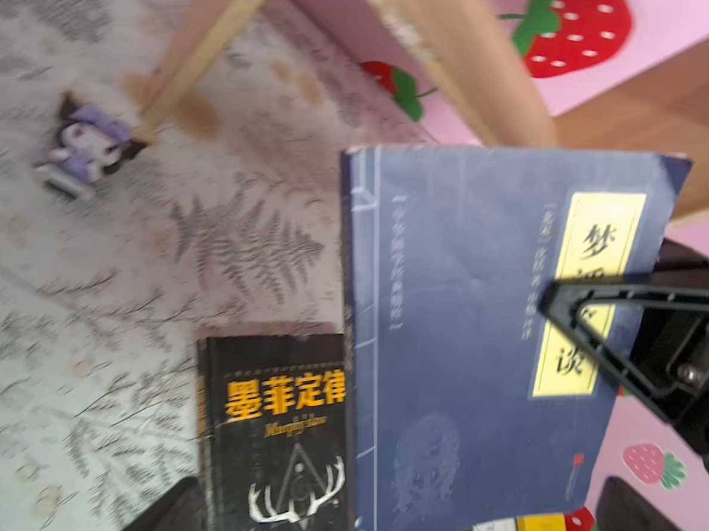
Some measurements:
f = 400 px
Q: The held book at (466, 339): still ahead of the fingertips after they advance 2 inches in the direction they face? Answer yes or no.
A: Yes.
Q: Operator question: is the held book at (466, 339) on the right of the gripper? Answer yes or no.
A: Yes.
